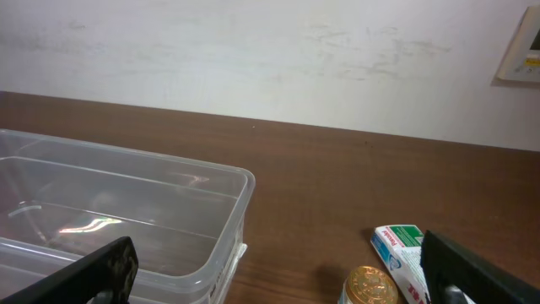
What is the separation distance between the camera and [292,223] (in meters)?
0.353

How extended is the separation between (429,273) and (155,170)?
269 mm

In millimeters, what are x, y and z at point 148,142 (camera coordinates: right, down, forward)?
(-223, -16, 514)

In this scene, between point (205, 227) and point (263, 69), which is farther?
point (263, 69)

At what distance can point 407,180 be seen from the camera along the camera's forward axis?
18.04 inches

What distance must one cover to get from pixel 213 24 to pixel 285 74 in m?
0.179

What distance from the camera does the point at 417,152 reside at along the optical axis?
55.2 centimetres

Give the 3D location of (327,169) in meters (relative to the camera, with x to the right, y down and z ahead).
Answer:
(0.104, 0.032, 0.473)

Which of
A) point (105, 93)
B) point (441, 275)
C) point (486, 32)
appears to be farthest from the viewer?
point (105, 93)

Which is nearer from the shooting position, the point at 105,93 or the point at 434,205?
the point at 434,205

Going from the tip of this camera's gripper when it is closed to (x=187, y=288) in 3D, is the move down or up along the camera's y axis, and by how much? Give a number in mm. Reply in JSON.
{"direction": "down", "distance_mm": 48}

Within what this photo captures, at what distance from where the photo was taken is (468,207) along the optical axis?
1.329 feet

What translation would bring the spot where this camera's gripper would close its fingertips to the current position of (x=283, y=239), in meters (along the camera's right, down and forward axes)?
(0.020, 0.071, 0.232)

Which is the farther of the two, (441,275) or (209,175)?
(209,175)

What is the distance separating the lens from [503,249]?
1.105 feet

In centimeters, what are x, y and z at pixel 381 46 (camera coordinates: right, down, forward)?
(22.5, -20.6, 53.6)

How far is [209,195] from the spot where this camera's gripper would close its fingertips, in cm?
20.2

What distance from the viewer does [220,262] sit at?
18.5 cm

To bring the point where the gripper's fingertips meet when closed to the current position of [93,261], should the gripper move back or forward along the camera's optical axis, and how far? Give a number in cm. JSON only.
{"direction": "back", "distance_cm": 2.1}

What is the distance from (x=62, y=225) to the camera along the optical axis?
32.0 centimetres

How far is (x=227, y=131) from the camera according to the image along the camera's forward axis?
577 millimetres

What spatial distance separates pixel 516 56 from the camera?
1.682 ft

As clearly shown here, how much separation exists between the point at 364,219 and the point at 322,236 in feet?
0.231

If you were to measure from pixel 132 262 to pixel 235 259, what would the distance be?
0.636 ft

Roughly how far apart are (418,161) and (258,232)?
35.7cm

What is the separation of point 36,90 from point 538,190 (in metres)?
1.104

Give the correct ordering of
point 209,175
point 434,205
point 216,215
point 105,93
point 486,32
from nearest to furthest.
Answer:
point 209,175 → point 216,215 → point 434,205 → point 486,32 → point 105,93
